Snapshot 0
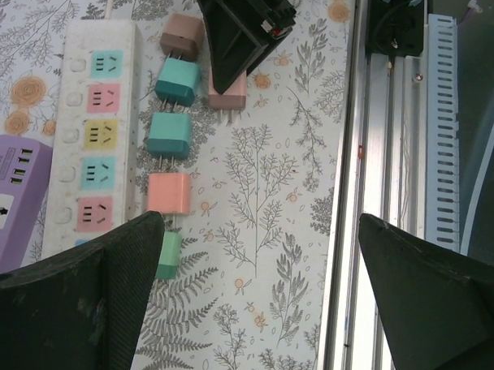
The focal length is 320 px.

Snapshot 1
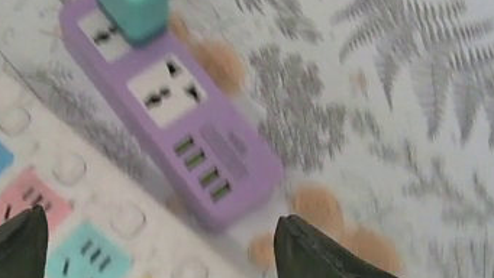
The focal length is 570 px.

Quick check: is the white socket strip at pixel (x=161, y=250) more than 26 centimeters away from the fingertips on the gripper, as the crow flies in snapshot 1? no
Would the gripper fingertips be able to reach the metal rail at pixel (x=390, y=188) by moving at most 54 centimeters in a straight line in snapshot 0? yes
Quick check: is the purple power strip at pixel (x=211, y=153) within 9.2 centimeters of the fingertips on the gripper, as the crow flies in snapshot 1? no
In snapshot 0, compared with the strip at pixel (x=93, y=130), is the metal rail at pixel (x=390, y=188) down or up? down
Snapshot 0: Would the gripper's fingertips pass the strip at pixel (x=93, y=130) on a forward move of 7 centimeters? no
